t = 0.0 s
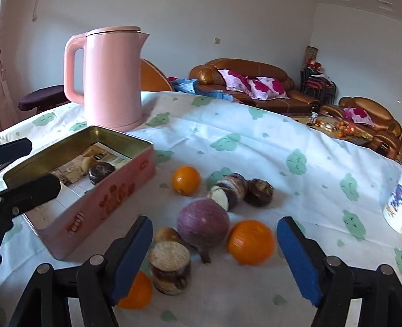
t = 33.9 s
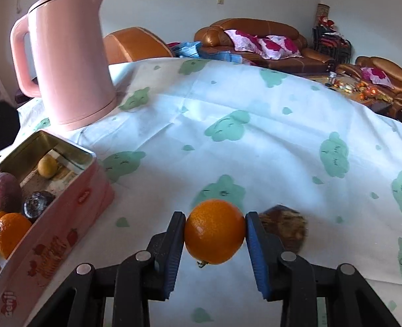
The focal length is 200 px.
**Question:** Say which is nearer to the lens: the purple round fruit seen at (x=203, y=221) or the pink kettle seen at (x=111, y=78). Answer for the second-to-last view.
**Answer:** The nearer to the camera, of the purple round fruit seen at (x=203, y=221) and the pink kettle seen at (x=111, y=78), is the purple round fruit.

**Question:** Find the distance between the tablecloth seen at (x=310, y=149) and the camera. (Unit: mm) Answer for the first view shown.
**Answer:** The tablecloth seen at (x=310, y=149) lies at roughly 364 mm from the camera.

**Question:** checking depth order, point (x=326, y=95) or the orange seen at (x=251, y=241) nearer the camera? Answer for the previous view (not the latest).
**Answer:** Of point (x=326, y=95) and the orange seen at (x=251, y=241), the lower depth value goes to the orange seen at (x=251, y=241).

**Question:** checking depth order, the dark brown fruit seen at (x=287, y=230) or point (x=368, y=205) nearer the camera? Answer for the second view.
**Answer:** Comparing the dark brown fruit seen at (x=287, y=230) with point (x=368, y=205), the nearer to the camera is the dark brown fruit seen at (x=287, y=230).

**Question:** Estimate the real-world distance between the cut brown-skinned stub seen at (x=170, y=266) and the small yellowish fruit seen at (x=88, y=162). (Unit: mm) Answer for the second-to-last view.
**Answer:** In the real scene, the cut brown-skinned stub seen at (x=170, y=266) and the small yellowish fruit seen at (x=88, y=162) are separated by 211 mm, point to point.

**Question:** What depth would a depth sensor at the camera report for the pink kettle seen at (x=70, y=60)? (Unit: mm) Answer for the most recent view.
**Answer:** The distance from the camera to the pink kettle seen at (x=70, y=60) is 222 mm.

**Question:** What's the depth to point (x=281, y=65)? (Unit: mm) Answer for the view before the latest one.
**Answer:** Seen from the camera, point (x=281, y=65) lies at a depth of 3433 mm.

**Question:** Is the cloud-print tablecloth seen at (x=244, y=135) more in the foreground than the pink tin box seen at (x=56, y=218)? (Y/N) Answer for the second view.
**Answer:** N

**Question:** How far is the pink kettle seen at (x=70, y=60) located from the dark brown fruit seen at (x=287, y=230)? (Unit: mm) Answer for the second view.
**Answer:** Taking depth into account, the pink kettle seen at (x=70, y=60) and the dark brown fruit seen at (x=287, y=230) are 335 mm apart.

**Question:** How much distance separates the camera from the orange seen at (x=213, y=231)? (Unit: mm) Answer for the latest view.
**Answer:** The depth of the orange seen at (x=213, y=231) is 102 mm.

